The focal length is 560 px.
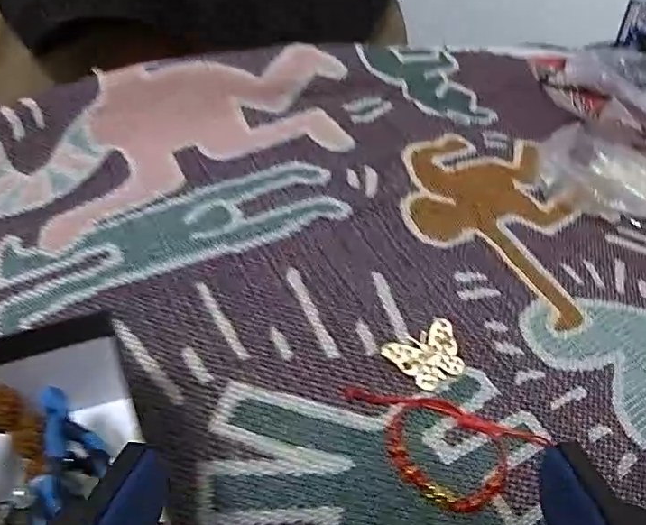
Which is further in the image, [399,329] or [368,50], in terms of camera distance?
[368,50]

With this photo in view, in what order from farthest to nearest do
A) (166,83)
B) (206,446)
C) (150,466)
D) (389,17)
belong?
(389,17)
(166,83)
(206,446)
(150,466)

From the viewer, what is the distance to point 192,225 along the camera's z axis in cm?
32.2

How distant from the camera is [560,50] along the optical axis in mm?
648

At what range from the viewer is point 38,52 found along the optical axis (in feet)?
1.589

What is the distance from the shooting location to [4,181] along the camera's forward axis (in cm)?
34.0

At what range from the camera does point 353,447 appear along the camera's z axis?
22.8 cm

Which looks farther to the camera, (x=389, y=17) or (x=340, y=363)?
(x=389, y=17)

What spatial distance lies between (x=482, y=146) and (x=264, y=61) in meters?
0.186

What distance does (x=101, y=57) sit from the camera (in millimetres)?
532

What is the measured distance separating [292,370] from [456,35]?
3.701 feet

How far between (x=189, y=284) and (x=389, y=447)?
13.4cm

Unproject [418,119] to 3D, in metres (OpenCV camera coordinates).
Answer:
(0.077, -0.117, 0.439)

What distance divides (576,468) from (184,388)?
18.8 centimetres

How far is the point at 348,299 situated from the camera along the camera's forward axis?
0.291m

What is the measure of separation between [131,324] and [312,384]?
96 mm

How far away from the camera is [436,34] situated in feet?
4.028

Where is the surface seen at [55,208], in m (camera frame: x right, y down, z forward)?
(-0.170, -0.036, 0.324)

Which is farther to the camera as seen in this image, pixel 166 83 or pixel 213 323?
pixel 166 83

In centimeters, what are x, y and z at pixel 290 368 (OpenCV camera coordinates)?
(-1.6, 4.9, 25.6)

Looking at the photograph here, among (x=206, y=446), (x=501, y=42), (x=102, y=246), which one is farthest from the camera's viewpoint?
(x=501, y=42)

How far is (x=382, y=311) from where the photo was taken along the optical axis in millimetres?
287

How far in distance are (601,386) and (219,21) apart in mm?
523
